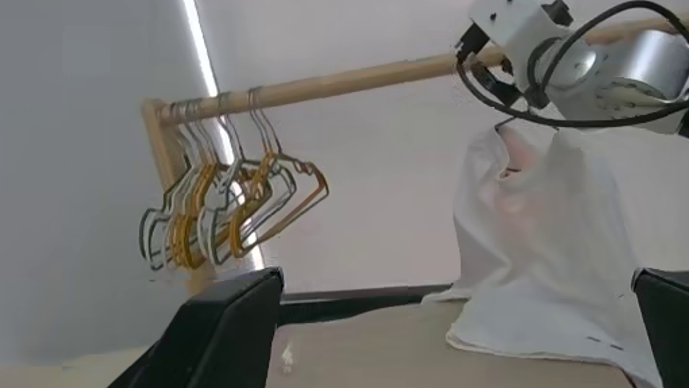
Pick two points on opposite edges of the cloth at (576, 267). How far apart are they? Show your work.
True size ≈ 21.2 cm
Edges: (544, 357), (611, 174)
Size in pixels = √((611 − 544)² + (357 − 174)²) = 195 px
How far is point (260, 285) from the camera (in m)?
0.09
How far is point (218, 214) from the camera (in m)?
0.64
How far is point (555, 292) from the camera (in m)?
0.66
